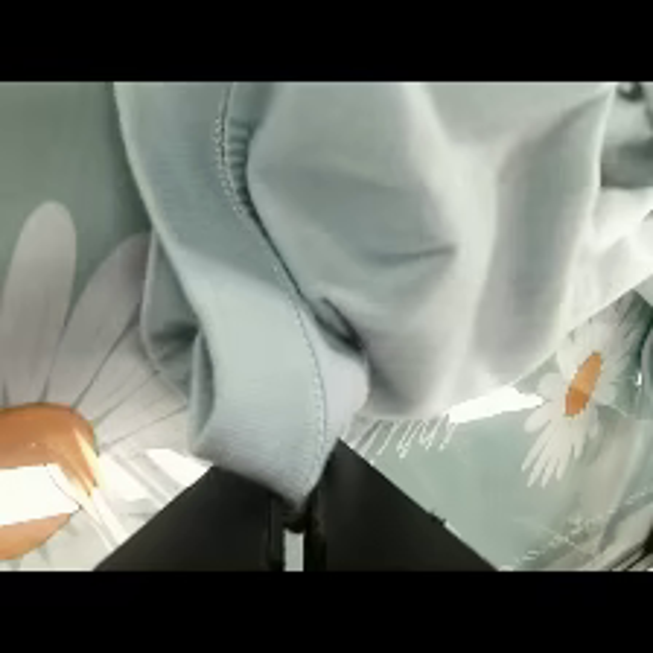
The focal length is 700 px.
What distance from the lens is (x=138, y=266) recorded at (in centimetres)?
15.5

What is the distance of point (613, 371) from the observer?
40.7 cm

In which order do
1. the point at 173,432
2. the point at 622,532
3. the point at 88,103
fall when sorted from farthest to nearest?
the point at 622,532 > the point at 173,432 > the point at 88,103

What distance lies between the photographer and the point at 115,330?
15.9cm

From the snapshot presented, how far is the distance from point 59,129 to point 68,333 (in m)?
0.043

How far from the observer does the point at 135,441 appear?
176mm

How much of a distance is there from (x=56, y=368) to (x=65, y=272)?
22mm

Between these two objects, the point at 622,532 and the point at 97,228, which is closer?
the point at 97,228

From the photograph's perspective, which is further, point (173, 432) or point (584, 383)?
point (584, 383)

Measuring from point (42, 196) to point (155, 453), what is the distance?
0.247 ft

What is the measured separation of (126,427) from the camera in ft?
0.565

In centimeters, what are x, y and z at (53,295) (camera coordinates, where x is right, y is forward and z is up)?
(-5.2, 14.5, 0.9)

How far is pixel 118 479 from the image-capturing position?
17.6cm

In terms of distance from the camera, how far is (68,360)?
153 mm

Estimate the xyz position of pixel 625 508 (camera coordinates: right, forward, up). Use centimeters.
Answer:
(25.1, 54.7, -13.4)

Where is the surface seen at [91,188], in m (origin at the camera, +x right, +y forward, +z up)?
(-0.043, 0.141, 0.030)

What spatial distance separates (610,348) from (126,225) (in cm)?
31.9

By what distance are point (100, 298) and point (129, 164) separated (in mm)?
30

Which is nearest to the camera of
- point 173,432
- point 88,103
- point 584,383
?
point 88,103

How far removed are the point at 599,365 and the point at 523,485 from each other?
79 millimetres

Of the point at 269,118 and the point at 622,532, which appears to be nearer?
the point at 269,118

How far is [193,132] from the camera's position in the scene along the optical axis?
0.144 metres

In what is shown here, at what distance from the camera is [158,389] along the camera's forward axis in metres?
0.173
